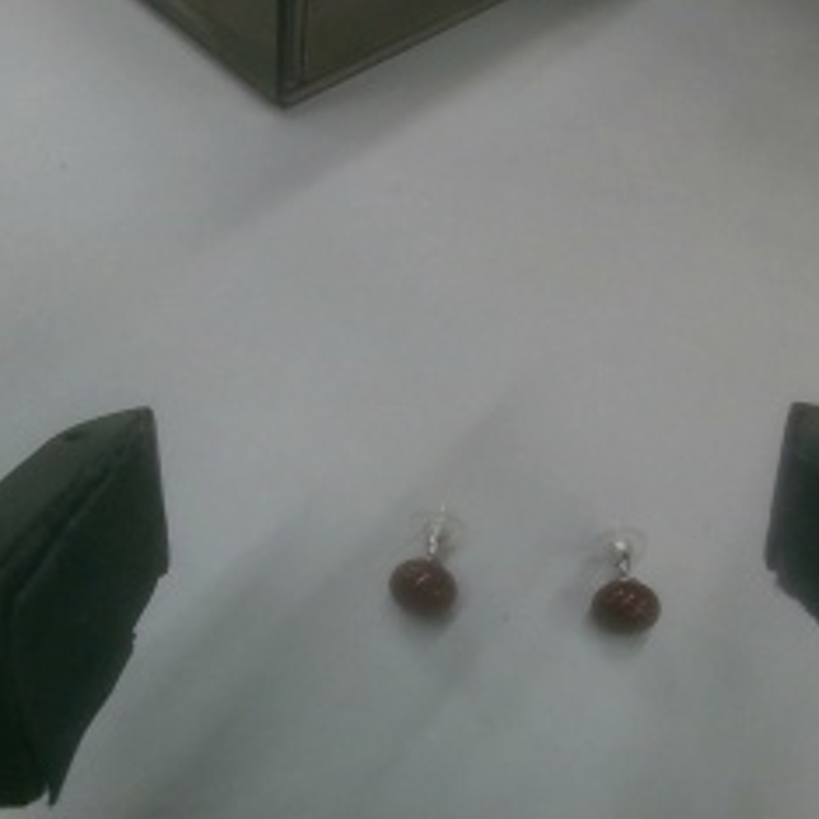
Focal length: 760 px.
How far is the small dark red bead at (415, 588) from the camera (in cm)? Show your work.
Physical size ~ 1.1 cm
Opposite edges: (390, 588), (456, 588)
Size in pixels = 456 - 390 = 66 px
Distance = focal length * physical size / size in pixels = 760 * 1.1 / 66 = 12.7 cm
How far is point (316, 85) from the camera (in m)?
0.20
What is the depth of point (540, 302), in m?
0.17
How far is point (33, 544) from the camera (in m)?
0.07
